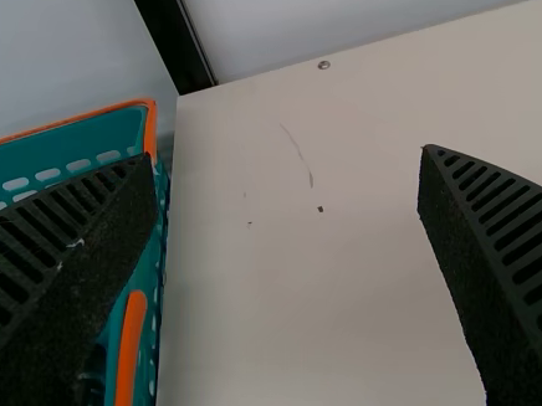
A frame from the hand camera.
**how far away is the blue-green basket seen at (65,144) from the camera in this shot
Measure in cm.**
51.1 cm.

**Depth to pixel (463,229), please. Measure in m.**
0.100 m.

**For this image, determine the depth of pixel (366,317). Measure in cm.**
32.2 cm.

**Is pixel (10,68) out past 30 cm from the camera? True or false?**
True.

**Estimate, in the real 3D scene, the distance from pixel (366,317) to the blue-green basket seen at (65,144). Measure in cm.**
35.7 cm.

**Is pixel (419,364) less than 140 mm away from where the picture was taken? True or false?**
False.

